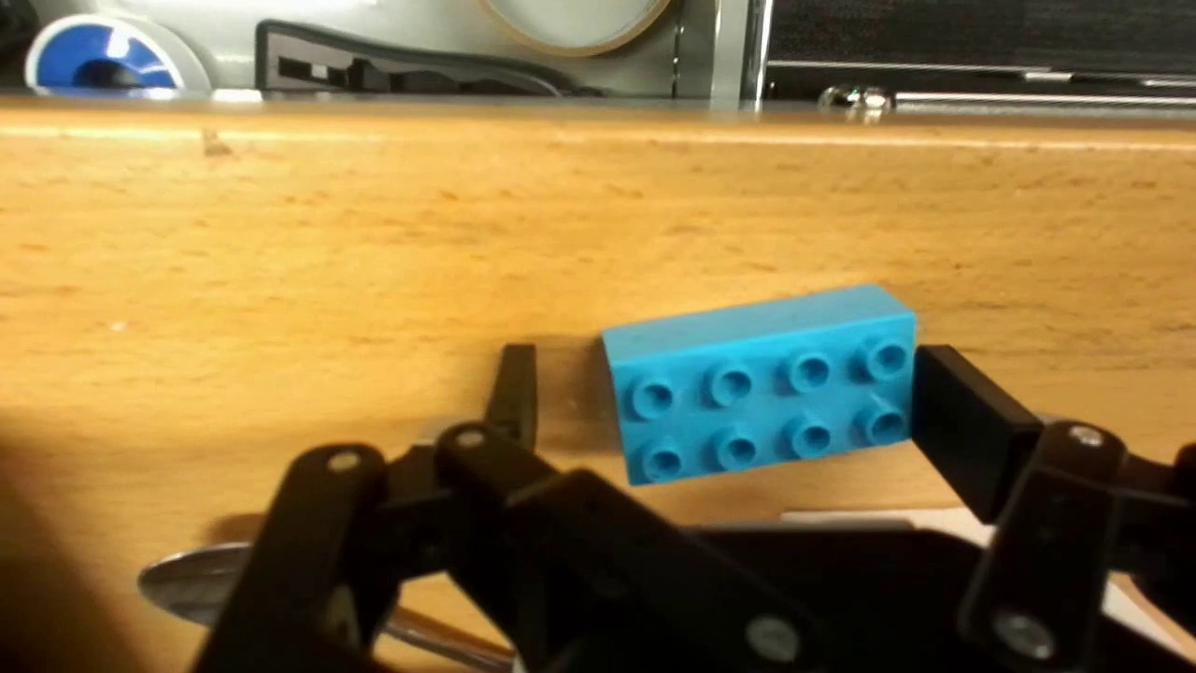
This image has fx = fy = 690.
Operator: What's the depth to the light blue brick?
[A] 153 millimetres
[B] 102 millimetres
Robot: [A]
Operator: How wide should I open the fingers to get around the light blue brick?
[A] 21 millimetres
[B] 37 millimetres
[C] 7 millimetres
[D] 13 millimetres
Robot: [B]
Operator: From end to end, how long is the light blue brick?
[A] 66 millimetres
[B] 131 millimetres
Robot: [A]
